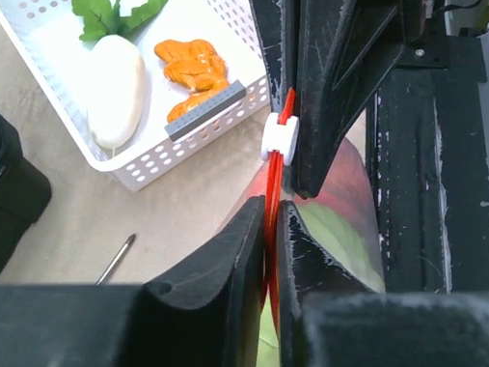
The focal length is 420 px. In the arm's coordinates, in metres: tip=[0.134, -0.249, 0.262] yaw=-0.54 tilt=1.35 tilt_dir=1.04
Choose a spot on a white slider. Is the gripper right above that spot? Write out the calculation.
White slider: at (279, 137)
Spot straight below the gripper: (272, 207)
Error right in the picture ≈ 0.004 m
Error up in the picture ≈ 0.013 m
Picture right, in the arm's axes = (cos(yaw), sin(yaw)) = (cos(-0.54), sin(-0.54)) = (0.858, -0.514)
Picture up, in the arm's axes = (-sin(yaw), cos(yaw)) = (0.514, 0.858)
Move = error right × picture right + error up × picture up = 0.004 × (0.858, -0.514) + 0.013 × (0.514, 0.858) = (0.010, 0.009) m
New position = tip + move = (0.134, -0.249) + (0.010, 0.009) = (0.144, -0.240) m
Length of the move = √(0.010² + 0.009²) = 0.013 m
Lined up (within 0.02 m)? 0.013 < 0.02, so yes
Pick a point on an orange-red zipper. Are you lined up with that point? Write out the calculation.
Orange-red zipper: at (273, 185)
Spot straight below the gripper: (272, 207)
Error right in the picture ≈ 0.003 m
Error up in the picture ≈ -0.001 m
Picture right, in the arm's axes = (cos(yaw), sin(yaw)) = (cos(-0.54), sin(-0.54)) = (0.858, -0.514)
Picture up, in the arm's axes = (-sin(yaw), cos(yaw)) = (0.514, 0.858)
Move = error right × picture right + error up × picture up = 0.003 × (0.858, -0.514) + (-0.001) × (0.514, 0.858) = (0.002, -0.002) m
New position = tip + move = (0.134, -0.249) + (0.002, -0.002) = (0.136, -0.251) m
Length of the move = √(0.002² + (-0.002)²) = 0.003 m
Lined up (within 0.02 m)? 0.003 < 0.02, so yes
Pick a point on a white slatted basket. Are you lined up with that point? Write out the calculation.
White slatted basket: at (139, 161)
Spot straight below the gripper: (272, 207)
Error right in the picture ≈ -0.136 m
Error up in the picture ≈ 0.112 m
Picture right, in the arm's axes = (cos(yaw), sin(yaw)) = (cos(-0.54), sin(-0.54)) = (0.858, -0.514)
Picture up, in the arm's axes = (-sin(yaw), cos(yaw)) = (0.514, 0.858)
Move = error right × picture right + error up × picture up = -0.136 × (0.858, -0.514) + 0.112 × (0.514, 0.858) = (-0.059, 0.166) m
New position = tip + move = (0.134, -0.249) + (-0.059, 0.166) = (0.075, -0.083) m
Length of the move = √((-0.059)² + 0.166²) = 0.176 m
Lined up (within 0.02 m)? 0.176 ≥ 0.02, so no
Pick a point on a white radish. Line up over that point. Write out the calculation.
White radish: at (117, 89)
Spot straight below the gripper: (272, 207)
Error right in the picture ≈ -0.173 m
Error up in the picture ≈ 0.192 m
Picture right, in the arm's axes = (cos(yaw), sin(yaw)) = (cos(-0.54), sin(-0.54)) = (0.858, -0.514)
Picture up, in the arm's axes = (-sin(yaw), cos(yaw)) = (0.514, 0.858)
Move = error right × picture right + error up × picture up = -0.173 × (0.858, -0.514) + 0.192 × (0.514, 0.858) = (-0.050, 0.254) m
New position = tip + move = (0.134, -0.249) + (-0.050, 0.254) = (0.084, 0.005) m
Length of the move = √((-0.050)² + 0.254²) = 0.259 m
Already lined up (within 0.02 m)? 0.259 ≥ 0.02, so no
